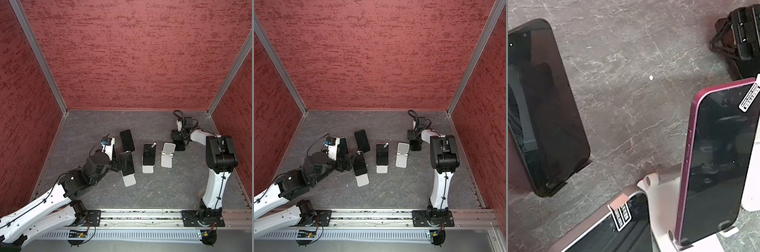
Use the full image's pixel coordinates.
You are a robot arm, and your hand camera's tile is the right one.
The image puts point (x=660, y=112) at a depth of 0.465 m.
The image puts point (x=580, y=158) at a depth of 0.356 m.
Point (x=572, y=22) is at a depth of 0.505 m.
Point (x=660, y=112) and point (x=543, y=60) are 0.202 m apart.
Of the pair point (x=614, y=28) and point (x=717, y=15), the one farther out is point (x=717, y=15).
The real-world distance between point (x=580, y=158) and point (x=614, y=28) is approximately 0.240 m.
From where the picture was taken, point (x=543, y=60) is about 0.304 m away.
